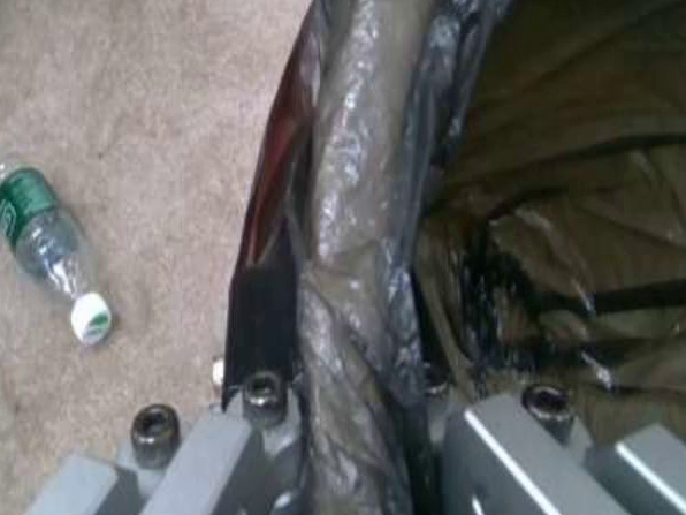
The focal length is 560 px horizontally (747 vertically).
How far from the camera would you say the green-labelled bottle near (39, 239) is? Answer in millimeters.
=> 505 millimeters
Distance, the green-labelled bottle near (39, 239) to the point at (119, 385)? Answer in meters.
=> 0.131 meters
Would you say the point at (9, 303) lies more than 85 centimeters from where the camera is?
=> no
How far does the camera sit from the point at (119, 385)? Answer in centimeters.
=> 50.0 centimeters
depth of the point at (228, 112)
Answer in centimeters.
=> 62.7 centimeters
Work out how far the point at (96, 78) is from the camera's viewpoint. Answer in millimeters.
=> 667 millimeters
